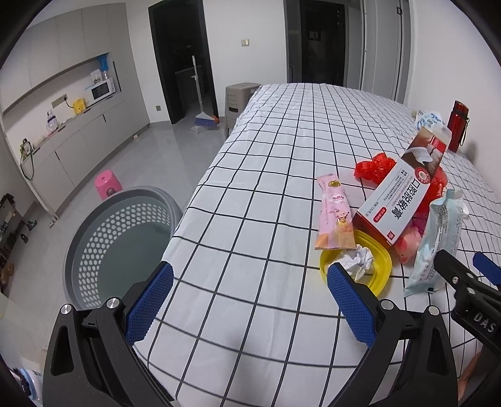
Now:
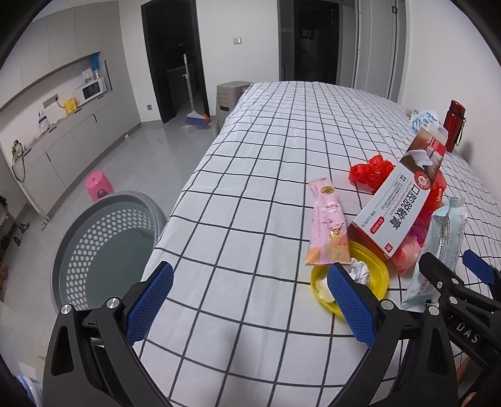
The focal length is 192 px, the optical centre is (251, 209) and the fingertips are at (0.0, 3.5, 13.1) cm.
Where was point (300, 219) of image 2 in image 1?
[309, 211]
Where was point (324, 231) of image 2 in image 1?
[332, 219]
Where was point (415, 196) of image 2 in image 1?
[416, 190]
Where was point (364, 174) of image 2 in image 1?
[369, 170]
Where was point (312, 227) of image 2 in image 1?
[321, 217]
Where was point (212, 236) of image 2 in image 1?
[228, 225]
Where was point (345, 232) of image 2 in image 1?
[350, 220]
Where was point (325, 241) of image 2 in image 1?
[332, 228]
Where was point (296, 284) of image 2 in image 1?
[306, 268]
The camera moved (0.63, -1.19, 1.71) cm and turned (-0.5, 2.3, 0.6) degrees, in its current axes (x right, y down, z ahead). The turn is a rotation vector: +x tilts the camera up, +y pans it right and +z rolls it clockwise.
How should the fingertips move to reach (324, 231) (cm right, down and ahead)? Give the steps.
In image 1: (332, 219)
Lens distortion: small
Corrected for the turn = (332, 219) rotated by (0.5, -2.3, -0.6) degrees = (323, 216)
Shift in y = 216 - 231 = -15 px
Pixels from centre = 216 - 209 = 7 px
Depth = (focal length × move down - pixels from centre × move ahead) / shift = (192 × (-1.19) - 7 × 1.71) / (-15) = (-228.48 - 11.97) / (-15) = -240.45 / (-15) = 16.0 cm
Right of the camera ≈ 6.5 cm
Down from the camera ≈ 1.9 cm
Offset = (right, down, depth) - fingertips = (6.5, 1.9, 16.0) - (0.0, 3.5, 13.1) = (6.5, -1.6, 2.9) cm
Between the fingers? no
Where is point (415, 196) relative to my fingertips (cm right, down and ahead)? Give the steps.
In image 1: (416, 190)
Lens distortion: too large to triangulate
Depth by eye ≈ 14.8 cm
Right of the camera ≈ 17.6 cm
Down from the camera ≈ -1.3 cm
Offset = (right, down, depth) - fingertips = (17.6, -1.3, 14.8) - (0.0, 3.5, 13.1) = (17.6, -4.8, 1.7) cm
Between the fingers? no
